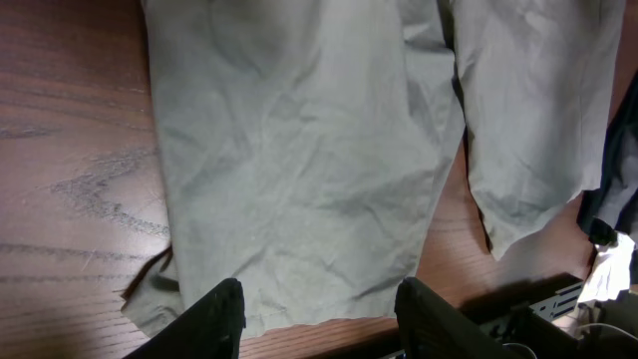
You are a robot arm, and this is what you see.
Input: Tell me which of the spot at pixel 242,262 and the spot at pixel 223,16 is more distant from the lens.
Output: the spot at pixel 242,262
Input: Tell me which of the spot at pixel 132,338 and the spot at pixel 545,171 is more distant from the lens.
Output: the spot at pixel 545,171
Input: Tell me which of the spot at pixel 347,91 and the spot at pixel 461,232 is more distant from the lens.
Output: the spot at pixel 461,232
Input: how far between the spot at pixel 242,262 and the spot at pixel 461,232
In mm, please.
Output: 247 mm
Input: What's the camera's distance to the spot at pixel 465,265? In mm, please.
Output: 382 mm
